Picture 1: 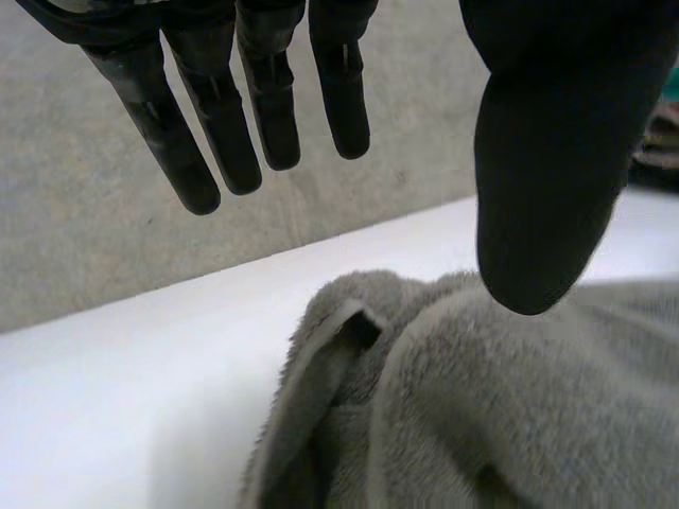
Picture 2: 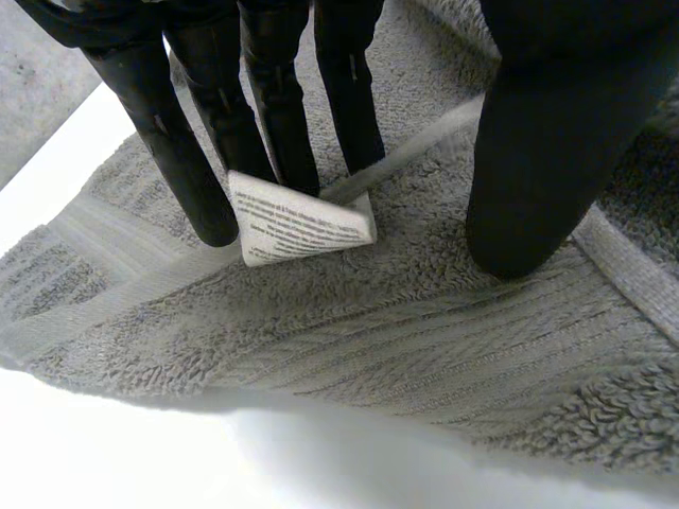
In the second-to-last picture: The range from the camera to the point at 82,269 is 58 cm.
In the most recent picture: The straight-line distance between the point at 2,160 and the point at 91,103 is 13 cm.
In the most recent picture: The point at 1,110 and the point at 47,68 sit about 10 cm from each other.
